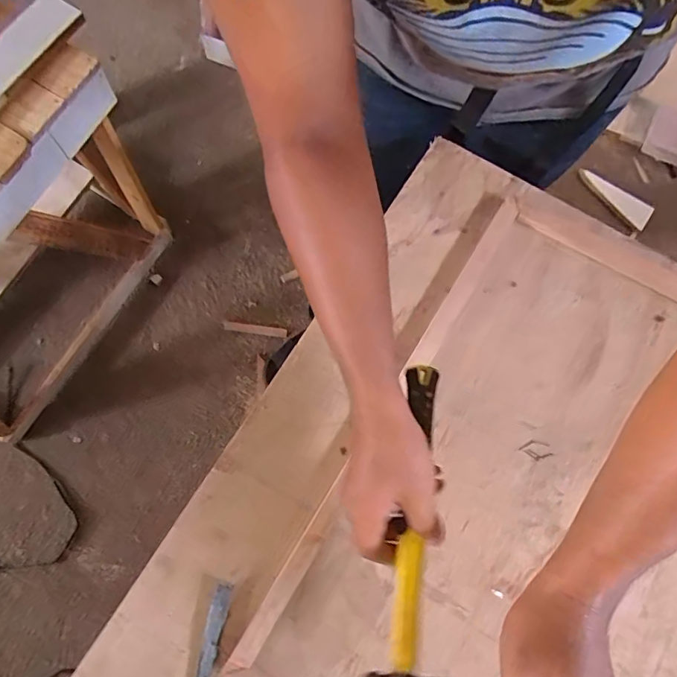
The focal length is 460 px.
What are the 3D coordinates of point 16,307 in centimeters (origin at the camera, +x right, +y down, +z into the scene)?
(-90.9, -8.5, 125.5)

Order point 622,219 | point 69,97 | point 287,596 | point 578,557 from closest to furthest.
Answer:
point 578,557 → point 287,596 → point 69,97 → point 622,219

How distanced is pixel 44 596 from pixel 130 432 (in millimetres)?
466

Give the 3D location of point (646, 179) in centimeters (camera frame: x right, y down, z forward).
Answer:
(94.7, -48.4, 154.9)

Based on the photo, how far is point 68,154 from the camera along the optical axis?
0.85m

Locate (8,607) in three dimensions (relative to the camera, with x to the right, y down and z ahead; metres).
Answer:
(-0.844, 0.688, 1.079)

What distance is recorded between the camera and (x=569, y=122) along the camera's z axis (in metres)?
0.59

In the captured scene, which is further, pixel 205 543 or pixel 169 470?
pixel 169 470

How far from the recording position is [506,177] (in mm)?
625

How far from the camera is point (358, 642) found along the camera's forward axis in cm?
45.8

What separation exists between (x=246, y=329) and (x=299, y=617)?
0.99 metres

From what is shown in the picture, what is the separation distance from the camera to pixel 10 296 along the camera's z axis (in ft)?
4.09

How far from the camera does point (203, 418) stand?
4.234 ft

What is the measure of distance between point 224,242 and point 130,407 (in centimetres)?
55.8

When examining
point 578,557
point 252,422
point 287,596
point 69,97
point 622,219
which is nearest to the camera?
point 578,557

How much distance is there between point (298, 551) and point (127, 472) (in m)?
0.93

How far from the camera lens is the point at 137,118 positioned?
1.44 meters

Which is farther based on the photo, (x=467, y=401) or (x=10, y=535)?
(x=10, y=535)

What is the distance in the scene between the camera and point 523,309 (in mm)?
583

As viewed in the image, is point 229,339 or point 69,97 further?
point 229,339

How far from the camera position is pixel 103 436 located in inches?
48.04

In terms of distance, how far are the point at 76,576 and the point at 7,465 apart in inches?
13.78

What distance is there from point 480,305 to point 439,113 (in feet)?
0.85
